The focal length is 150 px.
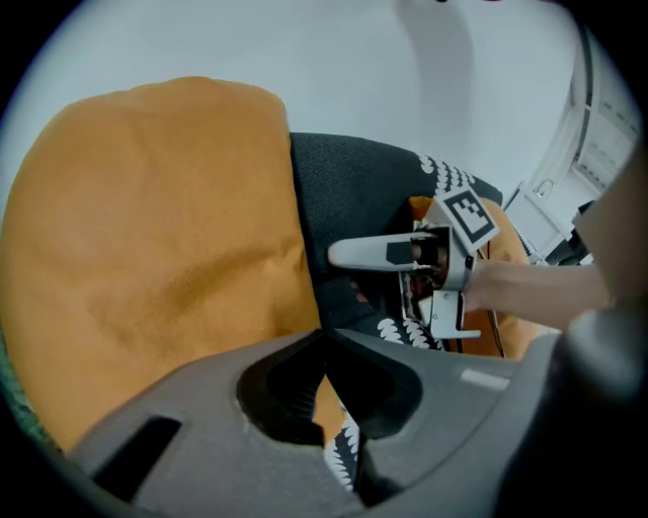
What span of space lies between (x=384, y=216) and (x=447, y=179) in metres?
0.235

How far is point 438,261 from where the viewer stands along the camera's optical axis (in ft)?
0.422

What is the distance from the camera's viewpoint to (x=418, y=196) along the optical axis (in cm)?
30.8

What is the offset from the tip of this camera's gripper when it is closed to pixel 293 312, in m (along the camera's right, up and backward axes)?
(-0.036, 0.004, -0.018)

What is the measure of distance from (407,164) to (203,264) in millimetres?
380

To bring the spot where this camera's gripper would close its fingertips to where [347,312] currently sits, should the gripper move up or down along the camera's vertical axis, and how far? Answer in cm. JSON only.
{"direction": "down", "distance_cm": 6.4}

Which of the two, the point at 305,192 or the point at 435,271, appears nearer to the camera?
the point at 435,271

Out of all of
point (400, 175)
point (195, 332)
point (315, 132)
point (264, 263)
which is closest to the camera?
point (195, 332)

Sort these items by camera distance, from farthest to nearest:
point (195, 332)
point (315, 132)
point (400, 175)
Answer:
point (400, 175) → point (315, 132) → point (195, 332)

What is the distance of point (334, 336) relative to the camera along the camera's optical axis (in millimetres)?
94

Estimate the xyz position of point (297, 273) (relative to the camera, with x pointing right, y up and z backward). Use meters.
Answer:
(-0.025, -0.016, -0.137)

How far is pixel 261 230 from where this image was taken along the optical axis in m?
0.116

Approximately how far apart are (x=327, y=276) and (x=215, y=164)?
302mm

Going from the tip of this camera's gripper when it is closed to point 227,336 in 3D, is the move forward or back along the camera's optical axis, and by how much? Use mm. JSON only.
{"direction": "back", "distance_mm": 22}

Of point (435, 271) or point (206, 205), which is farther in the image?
point (435, 271)

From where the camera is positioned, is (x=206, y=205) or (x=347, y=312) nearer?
(x=206, y=205)

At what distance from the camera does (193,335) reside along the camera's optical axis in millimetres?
74

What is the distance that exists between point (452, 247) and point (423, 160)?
0.991ft

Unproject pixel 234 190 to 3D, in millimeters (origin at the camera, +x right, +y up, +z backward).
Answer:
(-67, 49, -99)

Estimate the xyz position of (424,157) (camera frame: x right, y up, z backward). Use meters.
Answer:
(0.243, 0.240, -0.294)

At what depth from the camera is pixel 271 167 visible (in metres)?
0.124

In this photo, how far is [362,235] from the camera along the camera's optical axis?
1.081 feet

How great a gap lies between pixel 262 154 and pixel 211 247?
92mm

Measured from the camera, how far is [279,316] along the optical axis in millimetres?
118

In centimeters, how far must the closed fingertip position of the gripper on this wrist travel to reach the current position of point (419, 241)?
10.7

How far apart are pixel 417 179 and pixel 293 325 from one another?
1.229 ft

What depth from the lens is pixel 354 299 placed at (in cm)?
32.5
